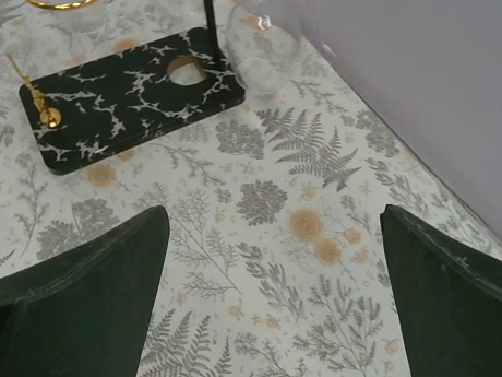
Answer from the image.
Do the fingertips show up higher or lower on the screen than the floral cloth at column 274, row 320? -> Higher.
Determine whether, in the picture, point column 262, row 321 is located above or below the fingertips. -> Below.
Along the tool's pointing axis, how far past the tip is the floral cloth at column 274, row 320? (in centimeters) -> 8.1 cm.
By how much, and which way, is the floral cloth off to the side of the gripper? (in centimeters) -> Left 0.4 cm.
